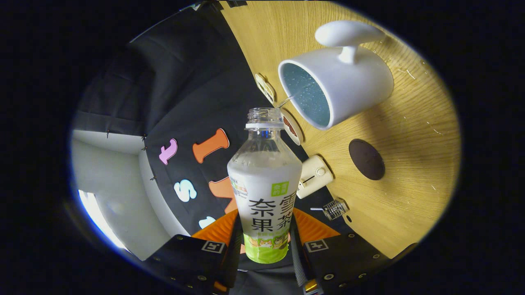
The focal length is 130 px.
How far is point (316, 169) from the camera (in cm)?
42.5
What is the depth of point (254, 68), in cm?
49.9
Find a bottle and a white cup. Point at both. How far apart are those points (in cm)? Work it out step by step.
Bottle: pixel (265, 166), depth ~ 8.4 cm
White cup: pixel (345, 73), depth ~ 6.5 cm
Difference across the image ~ 9.4 cm
Depth difference = 8.4 - 6.5 = 1.9 cm
Total distance = sqrt(difference across the image**2 + depth difference**2) = sqrt(9.4**2 + 1.9**2) = 9.6 cm
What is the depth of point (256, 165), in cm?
8.5
